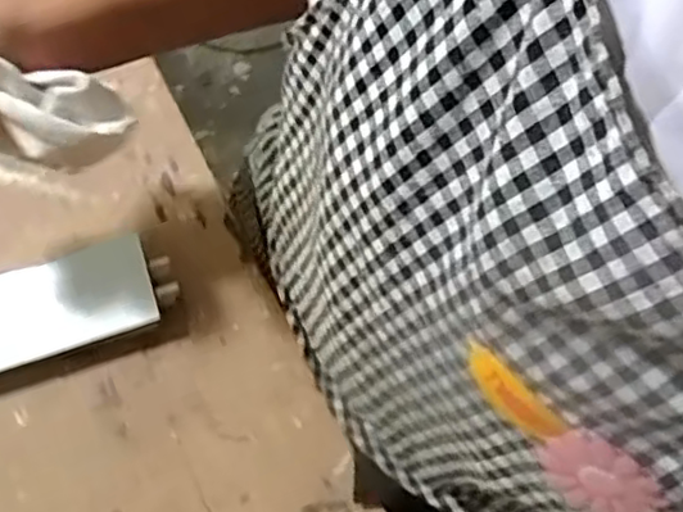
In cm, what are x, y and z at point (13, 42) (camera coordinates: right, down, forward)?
(-17.5, -11.3, 41.3)

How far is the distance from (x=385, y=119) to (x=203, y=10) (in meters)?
0.206

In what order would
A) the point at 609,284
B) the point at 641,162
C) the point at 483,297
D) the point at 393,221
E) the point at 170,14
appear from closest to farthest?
the point at 641,162, the point at 609,284, the point at 483,297, the point at 393,221, the point at 170,14

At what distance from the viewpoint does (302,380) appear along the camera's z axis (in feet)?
1.909

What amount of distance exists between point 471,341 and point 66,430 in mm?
385

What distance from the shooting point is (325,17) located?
315mm

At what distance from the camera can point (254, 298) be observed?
0.601 meters

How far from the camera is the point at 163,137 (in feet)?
2.081

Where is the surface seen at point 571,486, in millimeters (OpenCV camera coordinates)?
(80, 80, 295)

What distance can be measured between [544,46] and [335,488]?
409mm

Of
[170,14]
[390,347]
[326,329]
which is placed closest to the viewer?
[390,347]

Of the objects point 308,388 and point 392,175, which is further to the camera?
point 308,388

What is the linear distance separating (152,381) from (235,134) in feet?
3.272

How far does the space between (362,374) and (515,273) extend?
140 mm

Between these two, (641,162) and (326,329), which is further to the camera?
(326,329)

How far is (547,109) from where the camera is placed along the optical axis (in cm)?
22.8

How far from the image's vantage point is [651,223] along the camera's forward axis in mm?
209

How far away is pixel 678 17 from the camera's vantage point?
0.198m

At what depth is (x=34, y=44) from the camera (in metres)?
0.417

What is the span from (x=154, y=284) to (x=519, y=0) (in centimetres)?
40.2

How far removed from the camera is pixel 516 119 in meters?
0.235

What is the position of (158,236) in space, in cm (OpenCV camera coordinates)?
(-13.6, -1.4, 59.0)

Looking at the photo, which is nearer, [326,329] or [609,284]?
[609,284]
